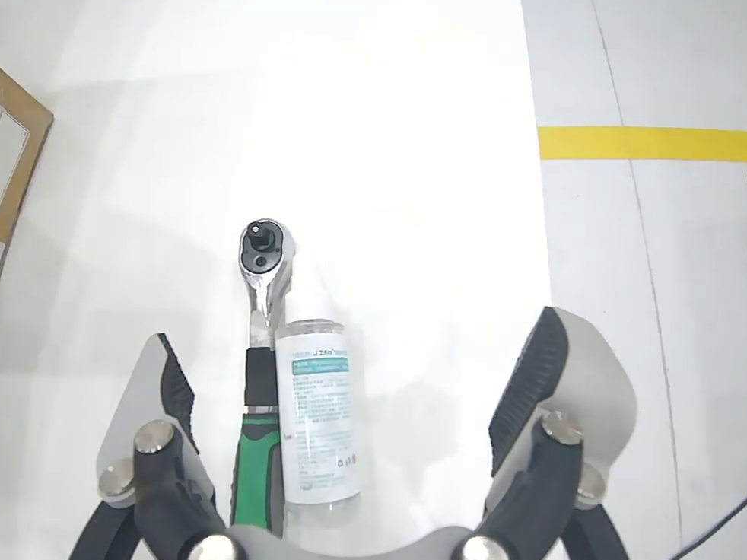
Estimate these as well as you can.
1. What width must the gripper clear to close on the bottle?
(A) 8 cm
(B) 4 cm
B
2. Can u tell how long the bottle is
(A) 4 cm
(B) 8 cm
(C) 2 cm
(D) 16 cm
D
3. ok so the white counter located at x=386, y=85 and the bottle, which one is further away from the camera in this shot
(A) the bottle
(B) the white counter
B
